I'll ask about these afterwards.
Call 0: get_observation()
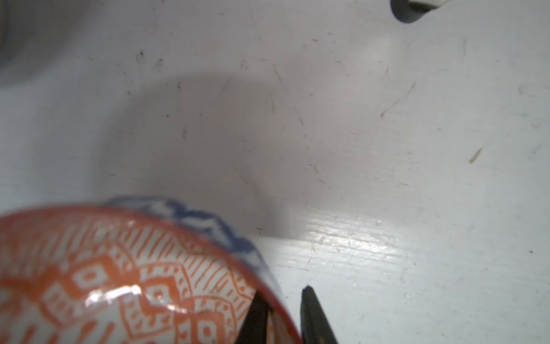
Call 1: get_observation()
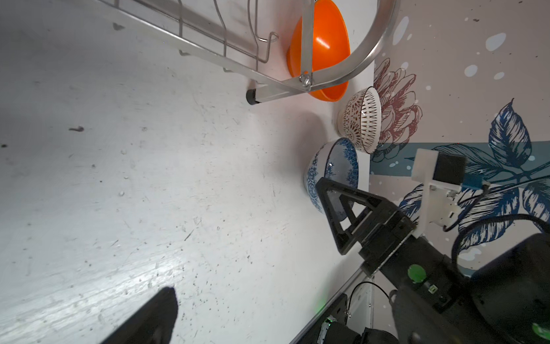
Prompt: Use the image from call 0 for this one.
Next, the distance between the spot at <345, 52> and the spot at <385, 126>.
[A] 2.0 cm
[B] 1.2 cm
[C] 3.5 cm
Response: [C]

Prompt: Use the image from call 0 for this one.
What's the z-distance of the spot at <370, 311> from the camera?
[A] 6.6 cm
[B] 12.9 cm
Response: [B]

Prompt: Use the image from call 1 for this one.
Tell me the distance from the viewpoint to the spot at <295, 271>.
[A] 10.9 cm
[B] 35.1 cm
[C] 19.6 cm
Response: [B]

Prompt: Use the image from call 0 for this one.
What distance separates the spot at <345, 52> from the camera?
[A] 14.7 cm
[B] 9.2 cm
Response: [B]

